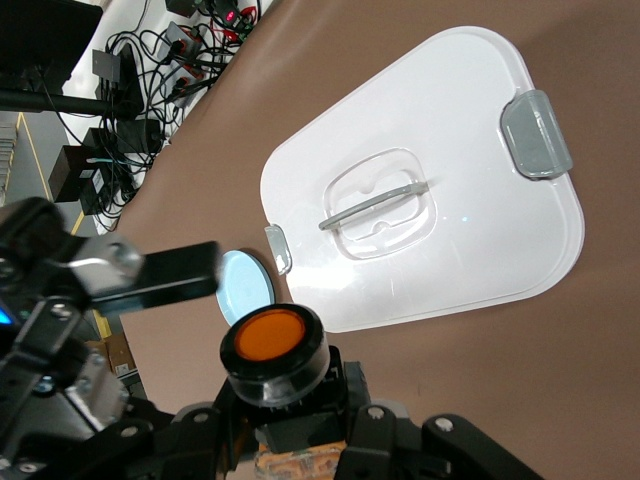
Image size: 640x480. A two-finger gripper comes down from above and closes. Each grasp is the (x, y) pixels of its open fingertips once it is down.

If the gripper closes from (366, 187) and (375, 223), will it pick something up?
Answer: Yes

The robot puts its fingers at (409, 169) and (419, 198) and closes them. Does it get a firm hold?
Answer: No

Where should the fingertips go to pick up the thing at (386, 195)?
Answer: [[363, 192], [373, 218]]

